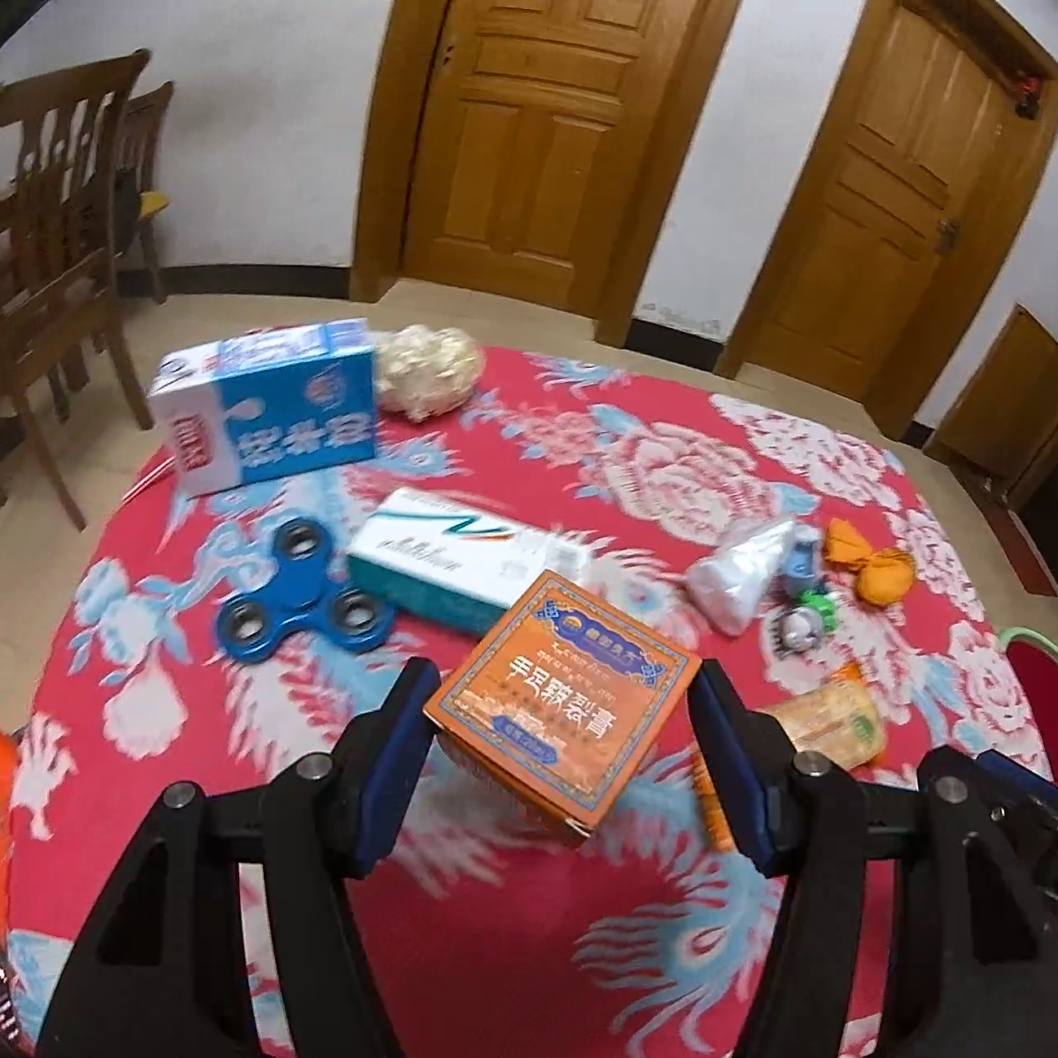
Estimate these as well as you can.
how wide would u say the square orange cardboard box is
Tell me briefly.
It measures about 4.3 cm.
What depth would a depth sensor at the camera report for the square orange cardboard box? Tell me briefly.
Its depth is about 10.4 cm.
